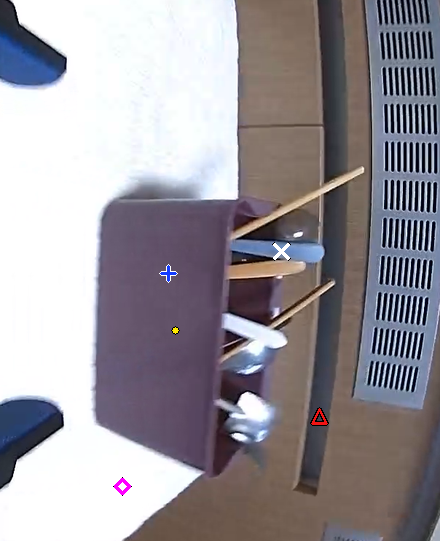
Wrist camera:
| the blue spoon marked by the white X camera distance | 31 cm |
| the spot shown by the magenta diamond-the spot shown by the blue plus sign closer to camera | The spot shown by the blue plus sign |
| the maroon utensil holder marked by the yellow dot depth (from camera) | 28 cm |
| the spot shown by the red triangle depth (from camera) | 51 cm |
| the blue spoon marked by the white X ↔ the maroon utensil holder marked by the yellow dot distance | 9 cm |
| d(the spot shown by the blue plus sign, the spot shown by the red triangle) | 32 cm |
